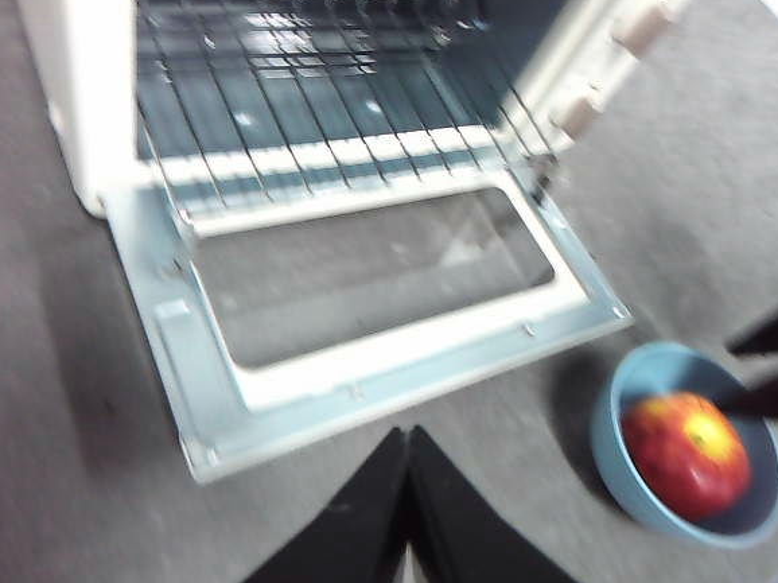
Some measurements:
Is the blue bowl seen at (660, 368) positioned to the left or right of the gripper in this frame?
For the blue bowl, it's right.

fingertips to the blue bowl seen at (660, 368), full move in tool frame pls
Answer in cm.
In the end effector's own frame, reaching the blue bowl seen at (660, 368) takes a move of 16.3 cm to the right, 11.4 cm down and 25.3 cm forward.

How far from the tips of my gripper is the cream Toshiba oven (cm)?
Around 28.3 cm to the cream Toshiba oven.

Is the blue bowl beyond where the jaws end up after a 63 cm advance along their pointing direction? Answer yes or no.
no

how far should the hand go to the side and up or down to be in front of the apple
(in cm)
Slide 15.8 cm to the right and 13.5 cm down.

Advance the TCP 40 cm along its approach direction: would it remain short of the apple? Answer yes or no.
no

